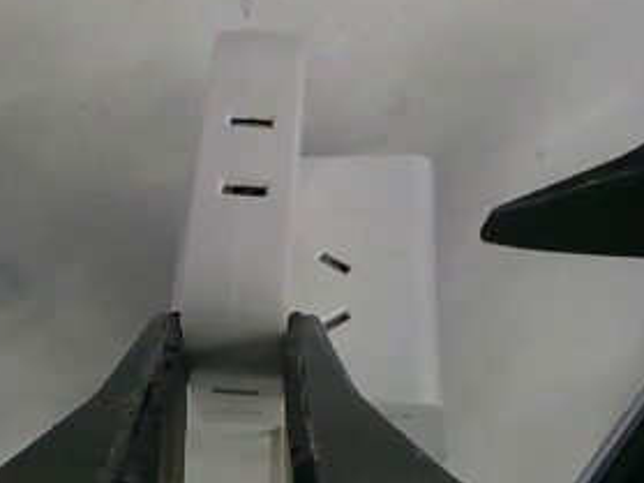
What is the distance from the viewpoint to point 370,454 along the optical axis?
9.0 cm

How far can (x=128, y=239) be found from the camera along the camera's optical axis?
0.231 m

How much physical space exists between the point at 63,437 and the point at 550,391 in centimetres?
35.5

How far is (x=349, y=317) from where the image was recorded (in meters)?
0.191

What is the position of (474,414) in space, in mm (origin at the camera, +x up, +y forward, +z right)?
(-69, 371, 61)

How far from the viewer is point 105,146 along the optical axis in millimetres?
224

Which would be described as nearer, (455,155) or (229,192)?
(229,192)

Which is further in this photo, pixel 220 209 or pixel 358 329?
pixel 358 329

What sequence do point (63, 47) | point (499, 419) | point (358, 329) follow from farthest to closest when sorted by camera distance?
point (499, 419), point (63, 47), point (358, 329)

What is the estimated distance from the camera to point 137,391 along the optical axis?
0.350 ft

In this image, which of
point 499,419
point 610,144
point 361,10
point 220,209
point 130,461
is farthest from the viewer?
point 610,144

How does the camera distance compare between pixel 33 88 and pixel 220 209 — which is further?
pixel 33 88

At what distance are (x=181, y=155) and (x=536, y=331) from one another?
0.219 m

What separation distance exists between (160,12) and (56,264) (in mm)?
71

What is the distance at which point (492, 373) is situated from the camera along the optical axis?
37.8 centimetres

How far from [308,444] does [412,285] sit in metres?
0.105

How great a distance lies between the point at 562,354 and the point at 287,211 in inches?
12.30

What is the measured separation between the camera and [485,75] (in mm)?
359

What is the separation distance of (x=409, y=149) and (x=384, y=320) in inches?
5.59

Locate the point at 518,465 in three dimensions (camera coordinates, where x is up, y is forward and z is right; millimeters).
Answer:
(-97, 402, 85)

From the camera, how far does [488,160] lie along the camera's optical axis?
0.363 meters

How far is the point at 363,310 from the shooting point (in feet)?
0.629

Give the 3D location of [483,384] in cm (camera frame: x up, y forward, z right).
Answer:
(-5.8, 37.4, 6.6)
